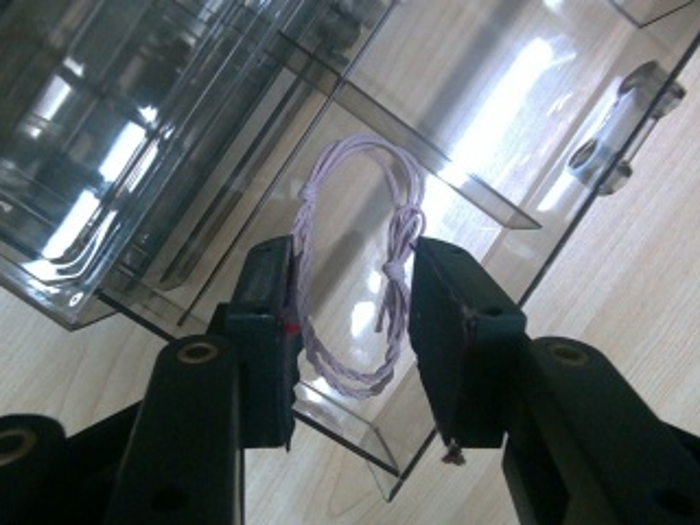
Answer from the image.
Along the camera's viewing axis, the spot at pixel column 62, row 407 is 7.6 inches out.
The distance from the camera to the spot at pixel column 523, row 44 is 8.3 inches.
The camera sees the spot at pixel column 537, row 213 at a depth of 8.5 inches.
